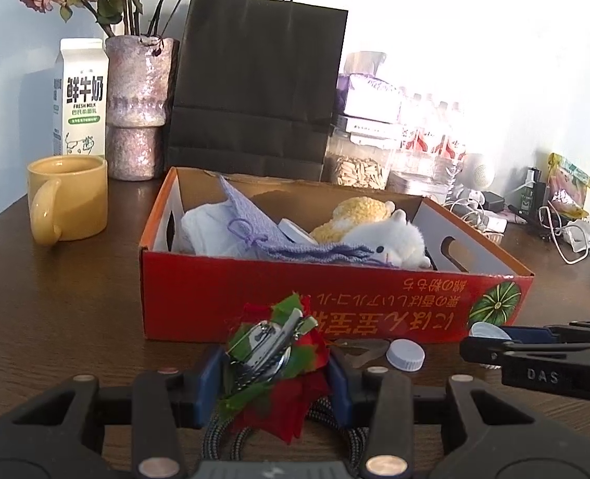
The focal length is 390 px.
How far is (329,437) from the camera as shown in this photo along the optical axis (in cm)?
20.6

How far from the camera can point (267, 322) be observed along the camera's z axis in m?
0.140

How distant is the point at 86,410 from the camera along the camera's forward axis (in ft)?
0.234

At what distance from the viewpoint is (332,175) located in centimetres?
65.4

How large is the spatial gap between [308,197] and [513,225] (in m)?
0.566

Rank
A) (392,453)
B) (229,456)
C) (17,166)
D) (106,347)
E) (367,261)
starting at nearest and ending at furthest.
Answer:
(392,453) < (229,456) < (106,347) < (367,261) < (17,166)

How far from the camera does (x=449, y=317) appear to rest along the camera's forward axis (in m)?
0.298

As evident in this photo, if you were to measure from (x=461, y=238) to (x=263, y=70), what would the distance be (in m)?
0.387

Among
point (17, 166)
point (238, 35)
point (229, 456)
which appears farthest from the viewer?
point (17, 166)

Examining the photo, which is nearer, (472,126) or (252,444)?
(252,444)

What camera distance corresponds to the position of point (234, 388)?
0.127 metres

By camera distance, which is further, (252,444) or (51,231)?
(51,231)

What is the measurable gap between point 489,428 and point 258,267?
0.621 feet

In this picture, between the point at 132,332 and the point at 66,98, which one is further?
the point at 66,98

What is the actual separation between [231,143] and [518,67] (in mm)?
684

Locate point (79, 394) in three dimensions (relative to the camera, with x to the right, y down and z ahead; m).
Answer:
(-0.051, 0.037, 0.077)

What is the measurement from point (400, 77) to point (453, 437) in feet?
2.479

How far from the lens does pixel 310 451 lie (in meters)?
0.194

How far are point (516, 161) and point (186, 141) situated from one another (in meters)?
0.750

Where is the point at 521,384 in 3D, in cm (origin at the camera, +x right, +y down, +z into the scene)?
(13.2, 8.1, 18.5)

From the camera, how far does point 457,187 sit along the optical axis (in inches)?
31.02

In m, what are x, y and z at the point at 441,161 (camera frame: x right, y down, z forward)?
(0.300, -0.162, 0.749)

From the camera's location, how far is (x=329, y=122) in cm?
60.9
